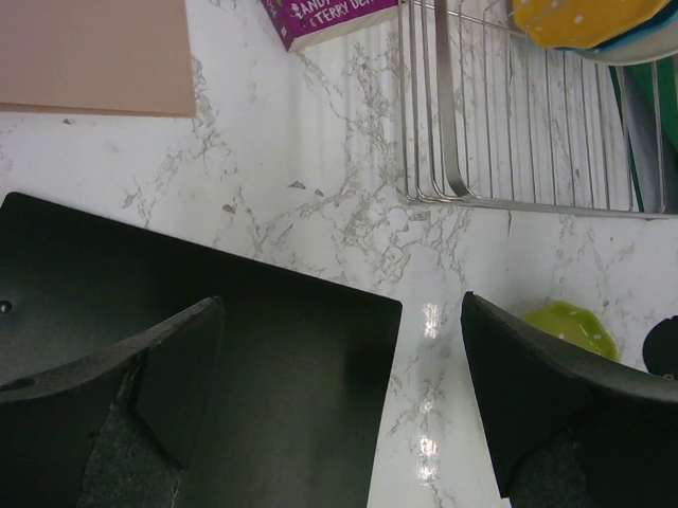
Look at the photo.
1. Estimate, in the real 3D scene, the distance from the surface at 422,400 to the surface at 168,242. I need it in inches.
10.5
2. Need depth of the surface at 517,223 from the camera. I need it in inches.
18.0
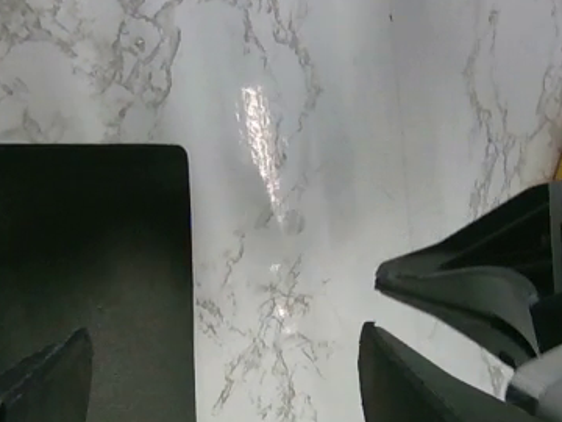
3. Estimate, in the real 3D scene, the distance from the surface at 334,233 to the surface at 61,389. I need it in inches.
8.3
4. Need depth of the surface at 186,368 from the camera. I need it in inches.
10.3
